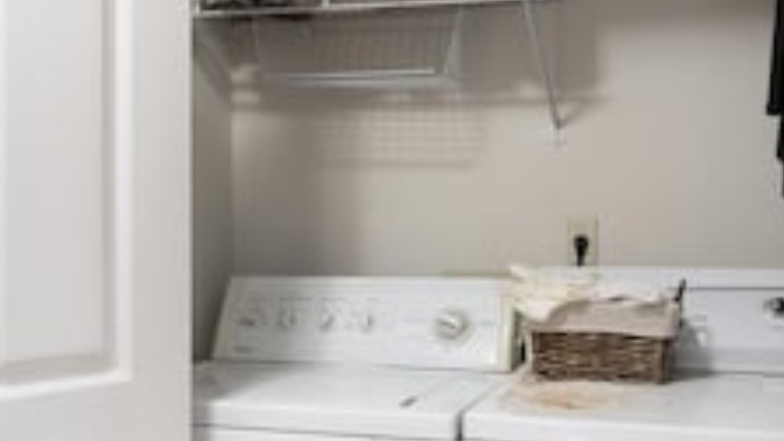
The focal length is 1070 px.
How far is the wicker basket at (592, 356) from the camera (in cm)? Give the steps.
Endpoints: (528, 353), (676, 359)
Physical span ≈ 26.5 cm
Apparent span = sqrt((676 - 528)^2 + (359 - 353)^2) = 148 px
Distance from the camera = focal length * physical span / apparent span = 1070 * 26.5 / 148 = 191.6 cm
